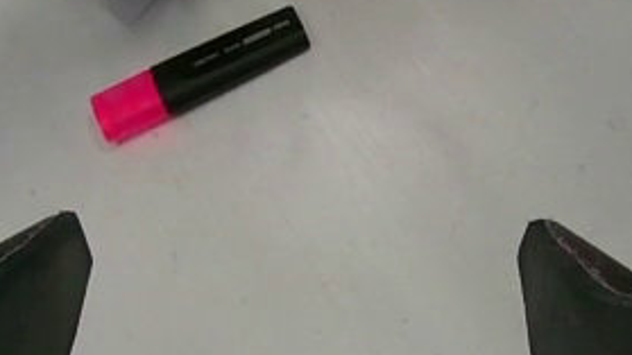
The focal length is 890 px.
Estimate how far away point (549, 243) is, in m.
0.136
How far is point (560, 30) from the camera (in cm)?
38.3
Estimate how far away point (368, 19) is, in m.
0.412
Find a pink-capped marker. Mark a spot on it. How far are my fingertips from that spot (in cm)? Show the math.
Where the fingertips would meet: at (302, 241), depth ≈ 14.9 cm
Pink-capped marker: at (241, 55), depth ≈ 40.5 cm
Forward = object depth − fingertip depth = 40.5 − 14.9 = 25.6 cm
Right of the fingertips ≈ -3.9 cm
Down from the fingertips ≈ -5.6 cm
Straight-line distance = √(forward² + right² + down²) = √(25.6² + (-3.9)² + (-5.6)²) = 26.5 cm
